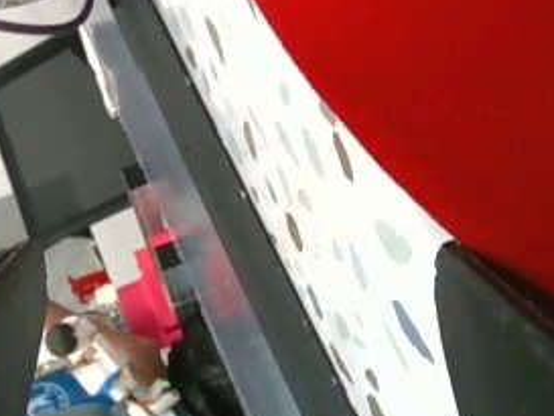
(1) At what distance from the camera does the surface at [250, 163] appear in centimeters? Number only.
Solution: 32.6
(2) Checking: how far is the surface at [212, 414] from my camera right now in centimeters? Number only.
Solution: 107.5
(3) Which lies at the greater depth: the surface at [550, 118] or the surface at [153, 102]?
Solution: surface at [153, 102]
